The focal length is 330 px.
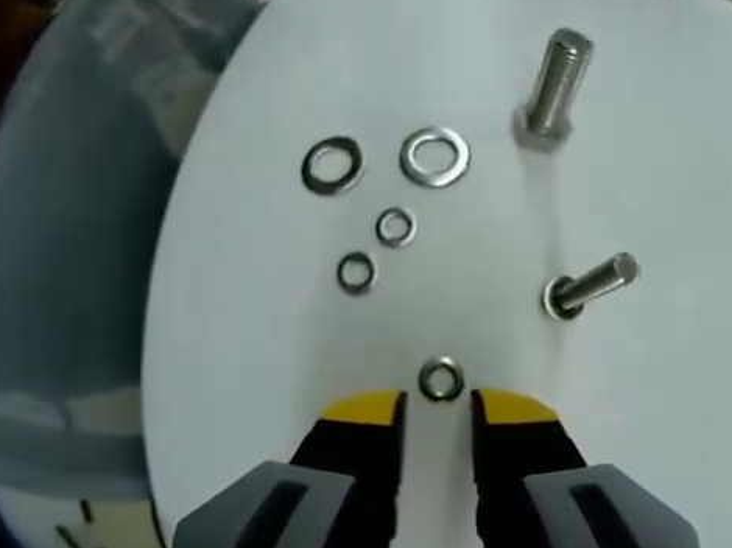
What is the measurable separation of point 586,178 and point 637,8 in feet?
0.839

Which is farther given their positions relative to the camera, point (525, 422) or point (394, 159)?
point (394, 159)

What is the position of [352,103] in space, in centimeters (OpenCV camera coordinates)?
(-1.1, -10.0, 17.8)

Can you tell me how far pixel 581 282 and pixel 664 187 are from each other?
10.4cm

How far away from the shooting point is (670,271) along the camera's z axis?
11.3 centimetres

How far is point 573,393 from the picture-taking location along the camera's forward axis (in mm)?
116

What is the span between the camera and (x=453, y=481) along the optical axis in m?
0.119

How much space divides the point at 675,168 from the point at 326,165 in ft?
0.678

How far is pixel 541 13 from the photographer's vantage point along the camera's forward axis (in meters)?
0.171

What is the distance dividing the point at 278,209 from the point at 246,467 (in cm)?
13.7

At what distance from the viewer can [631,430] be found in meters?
0.103

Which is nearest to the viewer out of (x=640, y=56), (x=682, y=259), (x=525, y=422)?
(x=525, y=422)

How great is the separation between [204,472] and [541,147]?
0.842 feet

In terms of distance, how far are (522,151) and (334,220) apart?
4.04 inches

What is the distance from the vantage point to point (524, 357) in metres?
0.125

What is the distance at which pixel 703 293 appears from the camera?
105 millimetres

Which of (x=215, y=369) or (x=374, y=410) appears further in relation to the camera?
(x=215, y=369)

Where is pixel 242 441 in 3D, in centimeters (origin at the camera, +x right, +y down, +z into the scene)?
(-6.6, 8.5, 14.5)

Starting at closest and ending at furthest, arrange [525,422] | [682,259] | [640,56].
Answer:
[525,422]
[682,259]
[640,56]

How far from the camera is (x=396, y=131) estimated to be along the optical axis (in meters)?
0.166

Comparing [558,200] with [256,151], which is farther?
[256,151]

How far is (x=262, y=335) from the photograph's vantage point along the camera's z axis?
15.5 centimetres

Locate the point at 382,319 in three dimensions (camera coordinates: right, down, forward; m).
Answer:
(0.007, 0.020, 0.143)
